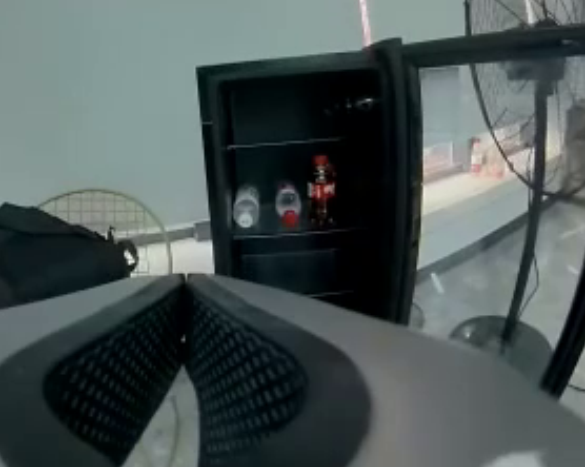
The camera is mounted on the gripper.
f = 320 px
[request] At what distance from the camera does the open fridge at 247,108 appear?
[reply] 86.3 cm
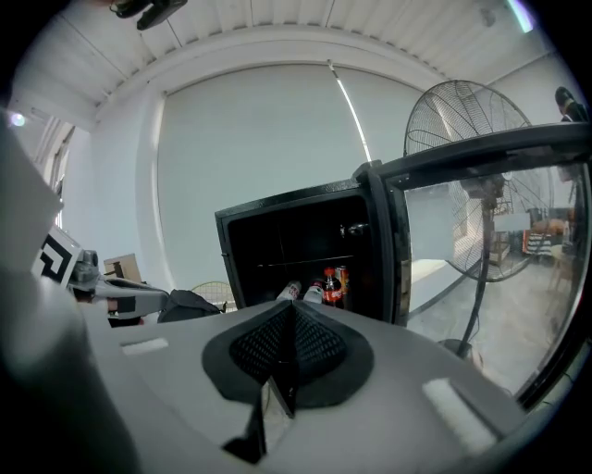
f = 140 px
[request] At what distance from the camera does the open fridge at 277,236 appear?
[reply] 62.3 cm
